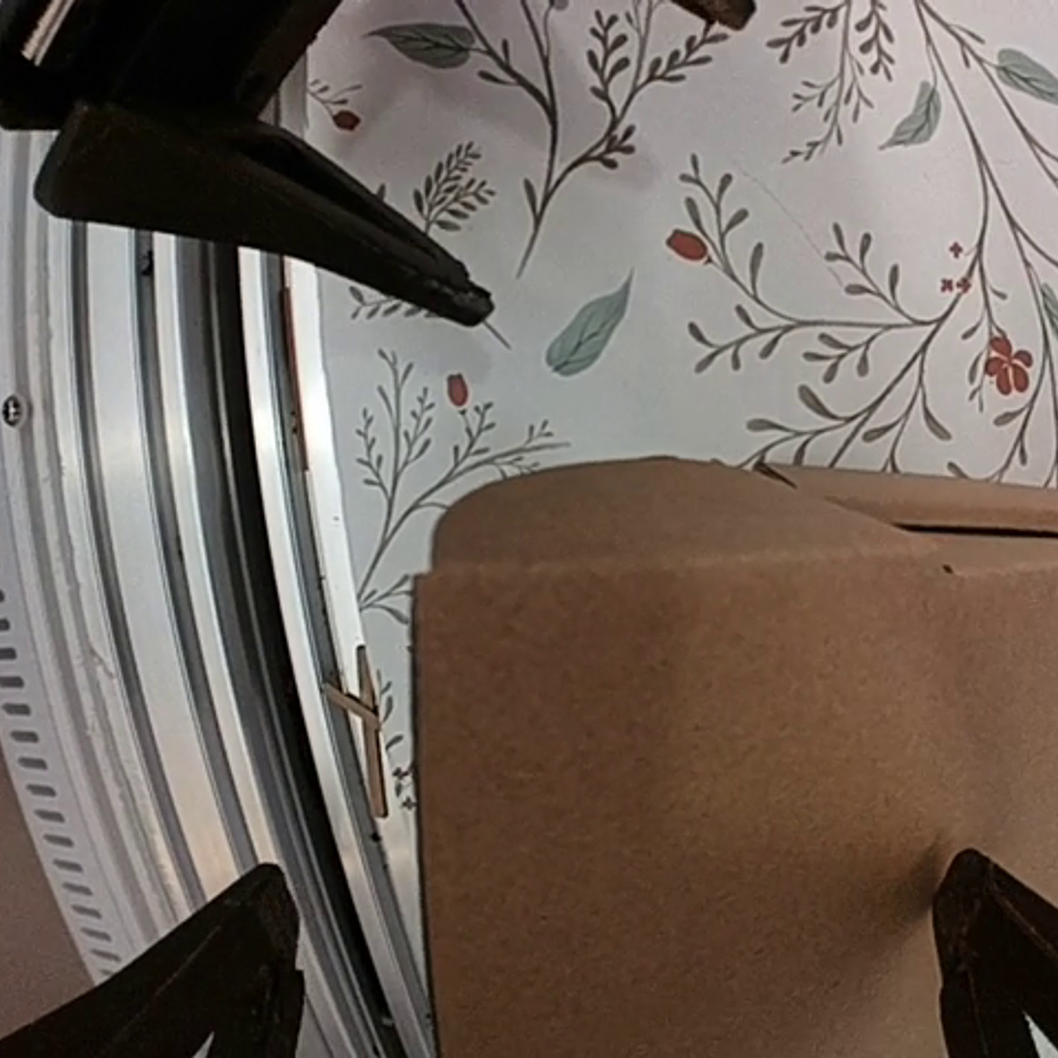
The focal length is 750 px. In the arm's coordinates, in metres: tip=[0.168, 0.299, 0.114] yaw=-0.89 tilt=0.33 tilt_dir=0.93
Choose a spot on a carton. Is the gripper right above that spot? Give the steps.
Carton: pixel (728, 704)
Spot straight below the gripper: (616, 912)
Offset right in the image ≈ 0.013 m
Offset up in the image ≈ 0.034 m
Image right, in the arm's axes = (cos(yaw), sin(yaw)) = (cos(-0.89), sin(-0.89)) = (0.629, -0.777)
Image up, in the arm's axes = (-sin(yaw), cos(yaw)) = (0.777, 0.629)
Move = offset right × image right + offset up × image up = 0.013 × (0.629, -0.777) + 0.034 × (0.777, 0.629) = (0.035, 0.011) m
New position = tip + move = (0.168, 0.299) + (0.035, 0.011) = (0.203, 0.310) m
Distance to move = √(0.035² + 0.011²) = 0.037 m
Lined up (within 0.02 m)? 0.037 ≥ 0.02, so no
